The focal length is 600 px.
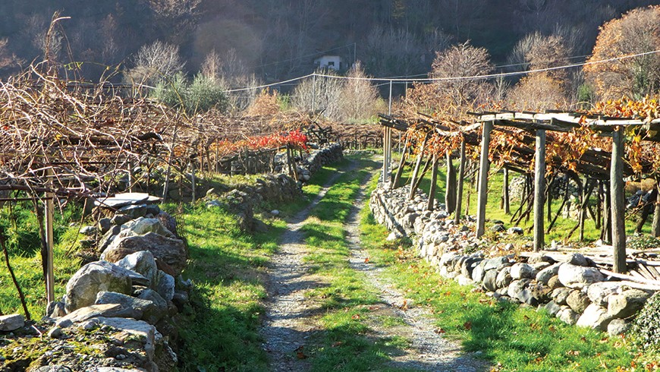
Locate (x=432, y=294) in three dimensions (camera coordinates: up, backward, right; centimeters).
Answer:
(-190, -1040, 180)

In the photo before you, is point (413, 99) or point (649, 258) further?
point (413, 99)

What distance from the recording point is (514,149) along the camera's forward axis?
14.3m

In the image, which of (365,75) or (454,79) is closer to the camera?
(454,79)

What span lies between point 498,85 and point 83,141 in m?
52.9

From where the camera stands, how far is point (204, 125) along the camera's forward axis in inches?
581

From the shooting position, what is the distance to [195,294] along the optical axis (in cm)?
884

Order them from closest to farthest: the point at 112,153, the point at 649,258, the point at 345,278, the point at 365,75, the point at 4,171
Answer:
the point at 4,171, the point at 112,153, the point at 649,258, the point at 345,278, the point at 365,75

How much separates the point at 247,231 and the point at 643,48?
42.6 meters

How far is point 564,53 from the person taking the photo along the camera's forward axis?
66625mm

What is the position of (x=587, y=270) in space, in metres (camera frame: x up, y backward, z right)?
(-1.20, -8.45, 3.66)

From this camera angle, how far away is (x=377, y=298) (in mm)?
10414

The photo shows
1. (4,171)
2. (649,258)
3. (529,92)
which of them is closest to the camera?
(4,171)

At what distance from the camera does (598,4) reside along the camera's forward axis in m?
78.4

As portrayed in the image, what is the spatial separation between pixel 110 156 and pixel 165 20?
7375cm

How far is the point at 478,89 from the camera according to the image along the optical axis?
52.8 m

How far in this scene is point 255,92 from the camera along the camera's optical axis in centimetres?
5866

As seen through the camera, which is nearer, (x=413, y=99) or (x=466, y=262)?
(x=466, y=262)

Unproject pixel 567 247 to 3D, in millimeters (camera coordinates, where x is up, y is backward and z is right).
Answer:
(-1149, -11195, 4475)

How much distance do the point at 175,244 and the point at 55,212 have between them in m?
5.07

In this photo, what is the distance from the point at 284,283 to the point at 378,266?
8.60ft

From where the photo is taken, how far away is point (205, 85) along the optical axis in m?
39.8

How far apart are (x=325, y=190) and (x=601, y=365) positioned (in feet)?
68.0
